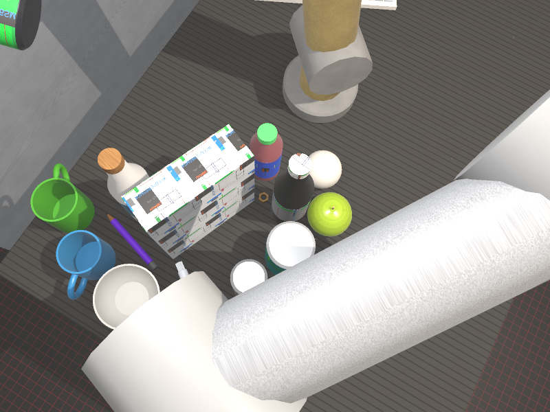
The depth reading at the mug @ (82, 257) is 797mm.
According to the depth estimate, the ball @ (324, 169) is 793mm from the camera.
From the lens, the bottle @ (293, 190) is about 668mm away.
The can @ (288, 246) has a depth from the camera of 709mm.
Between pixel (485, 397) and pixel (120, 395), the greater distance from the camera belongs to pixel (485, 397).
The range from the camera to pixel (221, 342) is 249mm.
